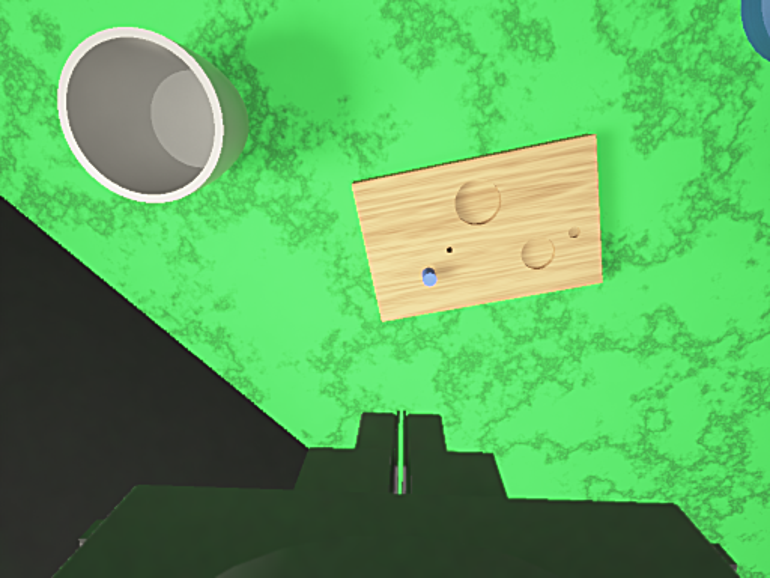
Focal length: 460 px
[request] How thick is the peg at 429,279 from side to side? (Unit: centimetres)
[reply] 0.9 cm
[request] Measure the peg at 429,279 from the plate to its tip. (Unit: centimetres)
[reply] 1.4 cm
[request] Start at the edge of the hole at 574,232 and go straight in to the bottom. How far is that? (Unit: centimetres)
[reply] 0.4 cm
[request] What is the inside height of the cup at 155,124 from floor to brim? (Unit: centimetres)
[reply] 7.2 cm
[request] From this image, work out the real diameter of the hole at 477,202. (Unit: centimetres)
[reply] 3.1 cm
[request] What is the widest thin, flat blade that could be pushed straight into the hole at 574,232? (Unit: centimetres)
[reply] 0.8 cm
